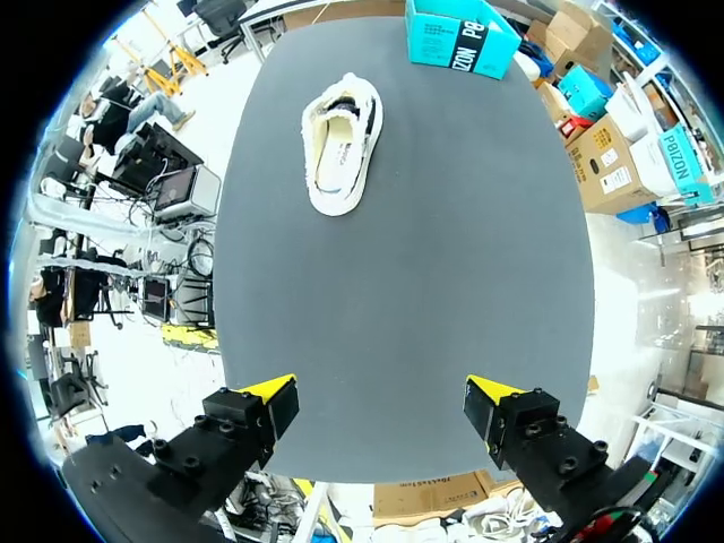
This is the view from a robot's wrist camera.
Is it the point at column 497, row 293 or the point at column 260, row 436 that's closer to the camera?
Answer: point at column 260, row 436
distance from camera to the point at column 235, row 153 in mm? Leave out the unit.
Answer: 341
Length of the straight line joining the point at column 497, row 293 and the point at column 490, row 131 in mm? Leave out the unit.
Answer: 302
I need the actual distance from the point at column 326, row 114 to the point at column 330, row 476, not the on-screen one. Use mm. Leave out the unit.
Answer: 553
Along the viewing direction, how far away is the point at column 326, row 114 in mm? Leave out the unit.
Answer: 242
